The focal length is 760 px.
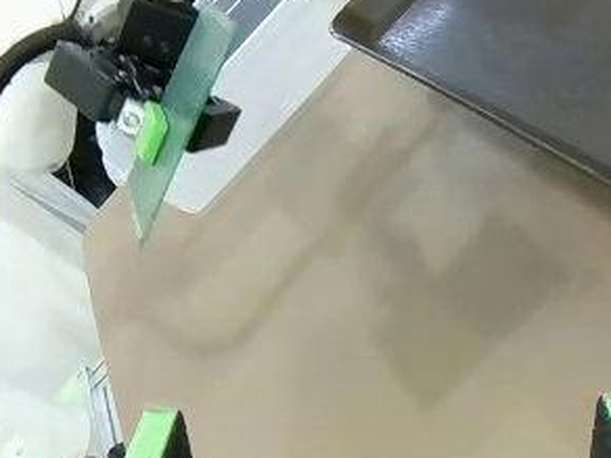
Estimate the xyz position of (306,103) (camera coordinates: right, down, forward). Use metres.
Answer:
(0.000, -0.130, 0.782)

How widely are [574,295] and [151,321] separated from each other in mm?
463

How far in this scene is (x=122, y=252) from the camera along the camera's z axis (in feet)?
2.951

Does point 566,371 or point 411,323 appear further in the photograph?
point 411,323

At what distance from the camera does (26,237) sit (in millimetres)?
2045

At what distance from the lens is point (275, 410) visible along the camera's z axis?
22.32 inches

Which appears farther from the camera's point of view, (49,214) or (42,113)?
(49,214)

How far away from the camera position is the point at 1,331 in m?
1.869

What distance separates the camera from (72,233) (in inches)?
89.45

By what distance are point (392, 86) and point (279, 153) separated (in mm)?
140

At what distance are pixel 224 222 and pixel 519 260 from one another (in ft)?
1.195

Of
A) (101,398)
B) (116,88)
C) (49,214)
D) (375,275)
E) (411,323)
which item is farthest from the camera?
(49,214)

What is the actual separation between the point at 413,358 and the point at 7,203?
5.930 feet

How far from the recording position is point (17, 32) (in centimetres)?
54.9

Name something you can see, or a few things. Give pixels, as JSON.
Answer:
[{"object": "box", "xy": [270, 1]}]

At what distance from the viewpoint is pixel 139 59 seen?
1.585 feet

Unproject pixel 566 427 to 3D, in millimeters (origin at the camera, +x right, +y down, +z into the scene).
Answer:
(143, 112, 394)

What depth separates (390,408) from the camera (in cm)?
49.3
